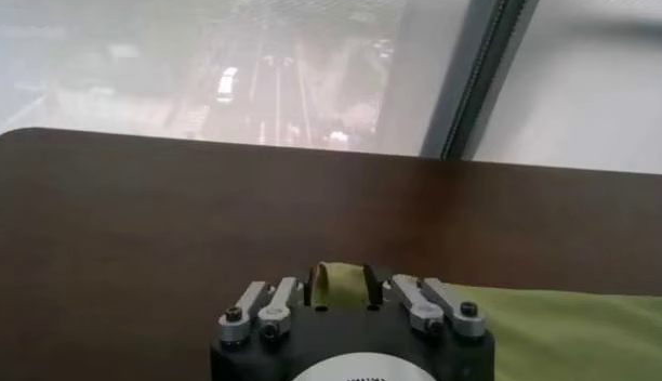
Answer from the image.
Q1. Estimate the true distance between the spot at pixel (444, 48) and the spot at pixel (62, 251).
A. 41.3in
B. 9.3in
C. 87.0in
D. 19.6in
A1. D

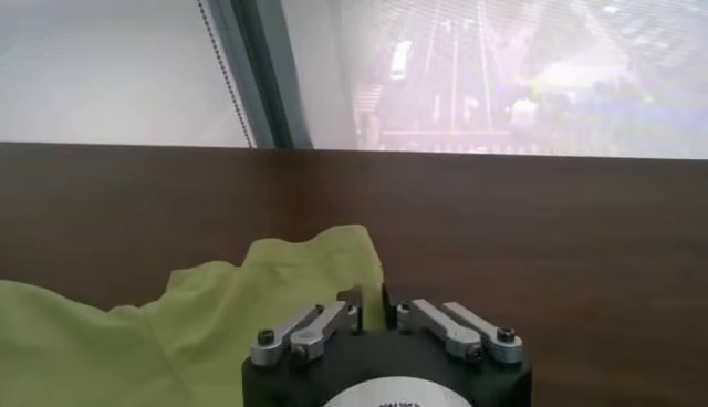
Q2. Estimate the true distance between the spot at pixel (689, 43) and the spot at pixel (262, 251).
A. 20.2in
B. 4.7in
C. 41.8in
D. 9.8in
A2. A

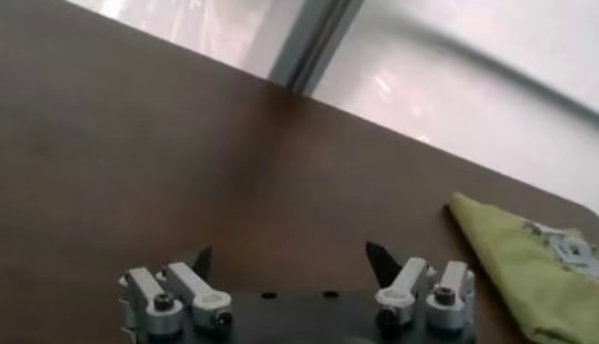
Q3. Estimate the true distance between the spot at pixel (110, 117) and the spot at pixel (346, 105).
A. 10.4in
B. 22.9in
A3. B

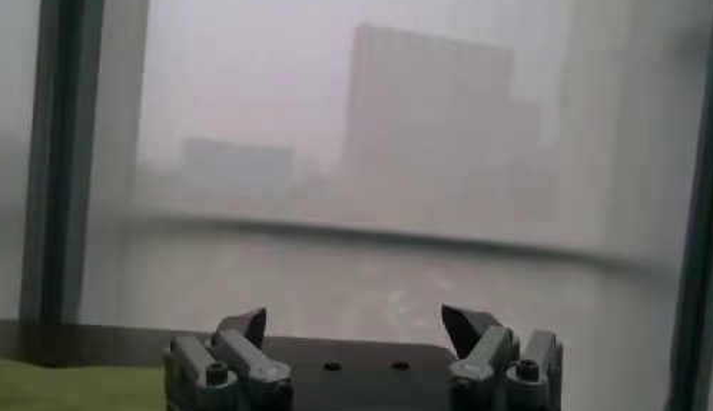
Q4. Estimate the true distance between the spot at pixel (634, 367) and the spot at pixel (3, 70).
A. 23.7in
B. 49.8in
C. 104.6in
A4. B

